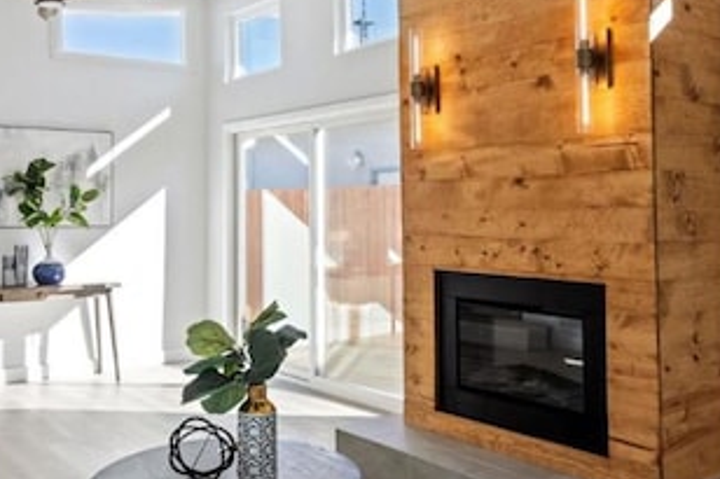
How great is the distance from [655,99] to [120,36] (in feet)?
16.4

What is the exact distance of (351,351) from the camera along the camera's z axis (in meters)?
5.95

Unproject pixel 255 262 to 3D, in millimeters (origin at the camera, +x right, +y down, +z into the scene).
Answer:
(-855, 186, 6970)

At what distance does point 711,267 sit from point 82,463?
323 cm

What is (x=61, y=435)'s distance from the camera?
5.03 meters

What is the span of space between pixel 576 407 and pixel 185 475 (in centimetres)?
177

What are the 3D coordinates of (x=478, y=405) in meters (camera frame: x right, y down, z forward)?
(0.54, 0.77, 4.04)

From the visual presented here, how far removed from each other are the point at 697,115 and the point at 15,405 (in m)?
4.65

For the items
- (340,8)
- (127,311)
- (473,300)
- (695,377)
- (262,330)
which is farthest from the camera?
(127,311)

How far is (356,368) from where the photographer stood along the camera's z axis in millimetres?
5928

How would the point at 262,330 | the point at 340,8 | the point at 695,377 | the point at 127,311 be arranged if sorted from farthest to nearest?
the point at 127,311
the point at 340,8
the point at 695,377
the point at 262,330

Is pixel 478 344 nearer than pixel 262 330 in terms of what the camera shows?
No

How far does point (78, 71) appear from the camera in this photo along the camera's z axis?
6.77 m

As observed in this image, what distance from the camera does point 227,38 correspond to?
7.14 m

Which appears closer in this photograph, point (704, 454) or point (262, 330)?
point (262, 330)

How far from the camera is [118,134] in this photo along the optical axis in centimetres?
696

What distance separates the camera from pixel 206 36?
24.1 feet

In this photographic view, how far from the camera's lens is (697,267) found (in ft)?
11.3

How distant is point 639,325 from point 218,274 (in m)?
4.59

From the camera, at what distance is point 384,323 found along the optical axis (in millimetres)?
5567

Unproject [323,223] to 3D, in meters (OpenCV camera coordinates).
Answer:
(-0.26, -0.12, 6.11)

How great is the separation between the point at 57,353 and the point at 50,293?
734 millimetres

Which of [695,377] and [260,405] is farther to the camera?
[695,377]
